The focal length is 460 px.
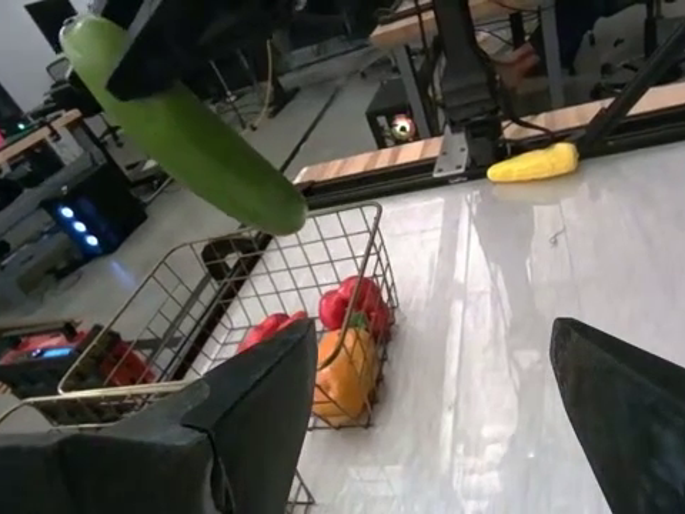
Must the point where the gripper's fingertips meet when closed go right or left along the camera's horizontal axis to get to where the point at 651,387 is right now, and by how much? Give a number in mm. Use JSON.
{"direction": "right", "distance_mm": 26}

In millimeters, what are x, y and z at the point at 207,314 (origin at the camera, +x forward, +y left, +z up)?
(653, 182, -80)

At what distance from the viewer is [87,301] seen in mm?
2906

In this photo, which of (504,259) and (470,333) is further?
(504,259)

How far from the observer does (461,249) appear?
1.848 ft

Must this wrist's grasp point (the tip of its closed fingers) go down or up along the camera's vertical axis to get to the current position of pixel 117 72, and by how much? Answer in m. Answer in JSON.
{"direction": "up", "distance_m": 0.100}

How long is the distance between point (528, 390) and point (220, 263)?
531mm

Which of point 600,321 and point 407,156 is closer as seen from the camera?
point 600,321

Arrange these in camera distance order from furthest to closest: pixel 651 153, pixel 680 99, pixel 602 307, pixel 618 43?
pixel 618 43
pixel 680 99
pixel 651 153
pixel 602 307

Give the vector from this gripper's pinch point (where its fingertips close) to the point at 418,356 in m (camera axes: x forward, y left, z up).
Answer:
(0.351, -0.056, -0.080)

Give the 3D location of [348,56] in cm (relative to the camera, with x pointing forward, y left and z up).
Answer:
(476.7, -7.9, 205.4)

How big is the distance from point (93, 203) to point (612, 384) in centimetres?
368.2

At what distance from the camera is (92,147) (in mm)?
3607

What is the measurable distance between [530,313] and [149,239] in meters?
3.26

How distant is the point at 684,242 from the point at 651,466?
47.2 centimetres

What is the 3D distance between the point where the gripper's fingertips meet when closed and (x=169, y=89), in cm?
18.9

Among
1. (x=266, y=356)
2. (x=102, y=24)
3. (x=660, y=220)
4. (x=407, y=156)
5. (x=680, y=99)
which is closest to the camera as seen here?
(x=266, y=356)

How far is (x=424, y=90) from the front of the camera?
6.648 ft

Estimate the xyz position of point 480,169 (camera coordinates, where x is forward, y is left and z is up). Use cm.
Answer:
(67.4, -20.7, 13.1)

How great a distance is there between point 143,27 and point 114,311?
275.2 cm

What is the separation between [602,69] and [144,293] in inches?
113.97

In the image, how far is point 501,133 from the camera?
646 mm

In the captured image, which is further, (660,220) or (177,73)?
(660,220)

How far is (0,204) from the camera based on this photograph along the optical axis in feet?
10.58

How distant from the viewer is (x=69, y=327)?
185.0 centimetres

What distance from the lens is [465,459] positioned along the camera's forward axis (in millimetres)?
355

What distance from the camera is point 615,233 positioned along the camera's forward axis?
1.571ft
